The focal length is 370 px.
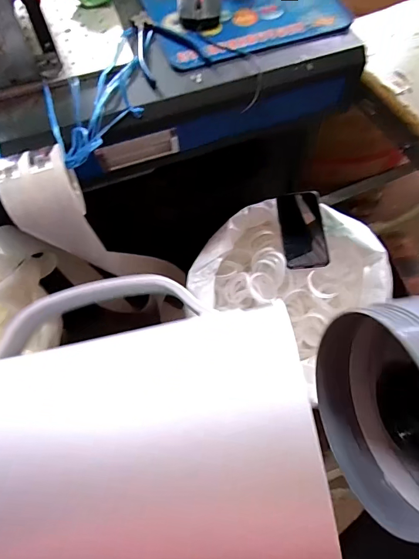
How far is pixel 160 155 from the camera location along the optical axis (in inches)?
20.07

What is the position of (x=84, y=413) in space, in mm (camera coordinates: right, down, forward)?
(-97, 104, 288)

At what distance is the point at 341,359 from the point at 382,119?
16.26 inches

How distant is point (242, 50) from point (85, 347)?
0.421 meters

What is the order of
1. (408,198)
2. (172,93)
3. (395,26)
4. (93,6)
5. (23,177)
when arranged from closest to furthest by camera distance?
(23,177) → (172,93) → (93,6) → (395,26) → (408,198)

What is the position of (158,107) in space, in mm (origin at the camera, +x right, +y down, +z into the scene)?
(-62, -209, 449)

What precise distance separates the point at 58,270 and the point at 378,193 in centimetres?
107.3

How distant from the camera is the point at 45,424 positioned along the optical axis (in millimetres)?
283

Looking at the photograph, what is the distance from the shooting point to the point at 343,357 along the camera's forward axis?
13.56 inches

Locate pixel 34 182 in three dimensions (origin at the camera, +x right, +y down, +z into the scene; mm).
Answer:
(-185, -102, 390)

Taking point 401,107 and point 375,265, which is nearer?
point 401,107

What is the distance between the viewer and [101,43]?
0.493 m

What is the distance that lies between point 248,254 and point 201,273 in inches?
5.53

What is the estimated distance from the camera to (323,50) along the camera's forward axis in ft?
1.560

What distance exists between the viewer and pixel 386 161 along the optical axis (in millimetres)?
1036

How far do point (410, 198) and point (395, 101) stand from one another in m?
0.837

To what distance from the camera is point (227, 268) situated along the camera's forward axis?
0.719 metres

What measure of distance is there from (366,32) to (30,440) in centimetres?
74.4

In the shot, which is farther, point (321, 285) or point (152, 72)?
point (321, 285)

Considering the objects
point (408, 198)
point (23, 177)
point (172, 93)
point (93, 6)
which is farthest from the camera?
point (408, 198)

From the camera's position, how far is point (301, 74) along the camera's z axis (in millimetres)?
479

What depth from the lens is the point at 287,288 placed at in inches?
27.35

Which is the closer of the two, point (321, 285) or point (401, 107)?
point (401, 107)
